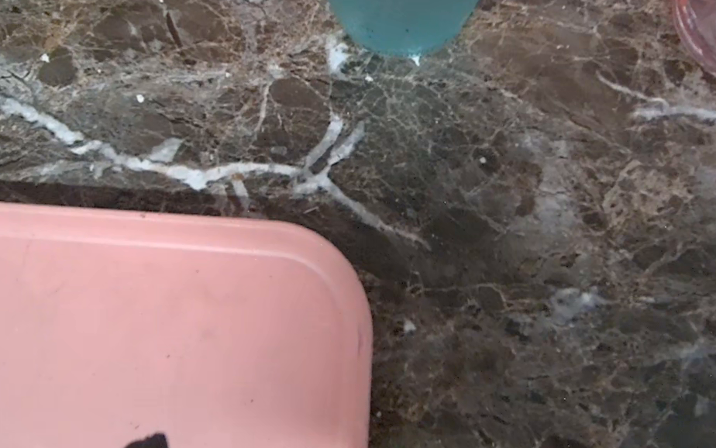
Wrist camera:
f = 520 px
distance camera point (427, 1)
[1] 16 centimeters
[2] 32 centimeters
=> [1]
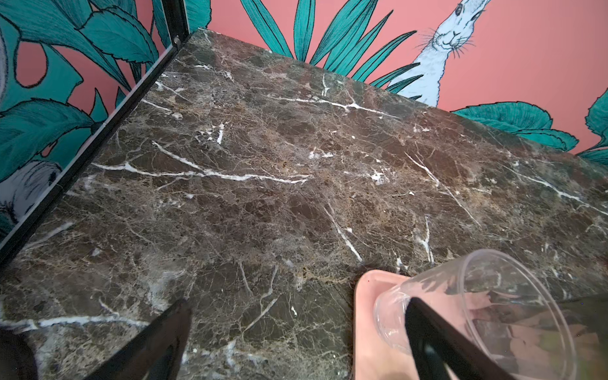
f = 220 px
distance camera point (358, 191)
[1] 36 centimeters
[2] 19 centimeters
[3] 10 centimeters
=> [1]
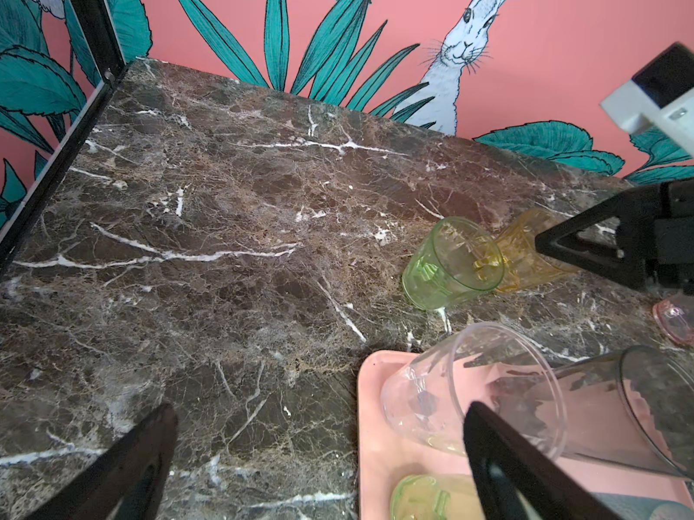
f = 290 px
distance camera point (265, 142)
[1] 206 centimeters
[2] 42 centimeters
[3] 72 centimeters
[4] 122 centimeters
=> [2]
